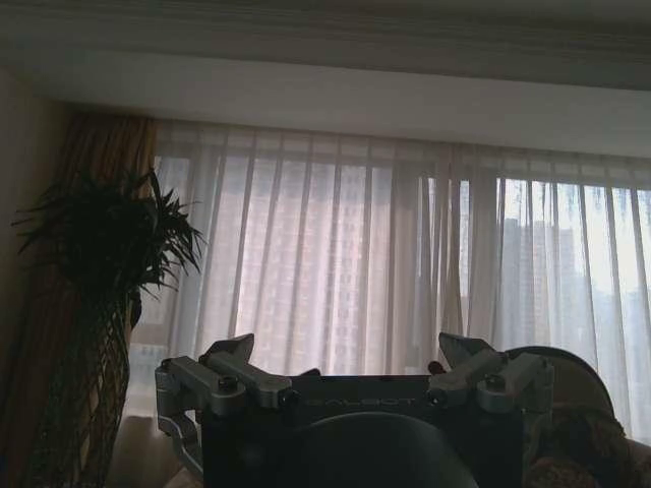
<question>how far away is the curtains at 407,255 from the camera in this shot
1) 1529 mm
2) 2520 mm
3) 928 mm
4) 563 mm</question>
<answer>2</answer>
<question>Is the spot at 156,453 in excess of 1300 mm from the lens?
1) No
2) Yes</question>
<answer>2</answer>
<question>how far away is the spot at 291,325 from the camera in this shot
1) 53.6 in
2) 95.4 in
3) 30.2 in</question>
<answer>2</answer>
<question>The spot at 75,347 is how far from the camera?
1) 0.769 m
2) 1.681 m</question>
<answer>2</answer>
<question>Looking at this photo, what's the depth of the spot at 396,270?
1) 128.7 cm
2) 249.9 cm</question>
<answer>2</answer>
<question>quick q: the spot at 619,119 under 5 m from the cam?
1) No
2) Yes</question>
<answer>2</answer>
